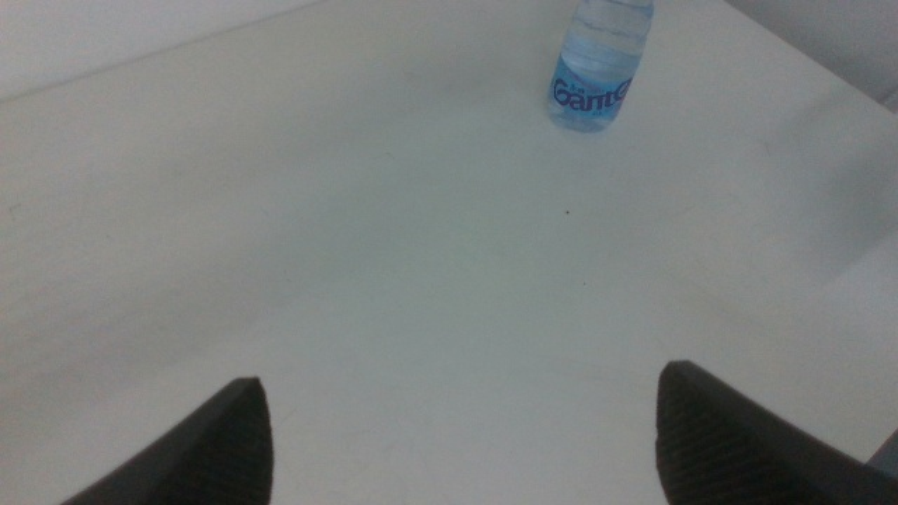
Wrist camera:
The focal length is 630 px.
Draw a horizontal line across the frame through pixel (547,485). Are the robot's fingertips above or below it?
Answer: Above
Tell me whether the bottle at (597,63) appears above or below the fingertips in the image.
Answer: Above
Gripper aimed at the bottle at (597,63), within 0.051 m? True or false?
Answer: False
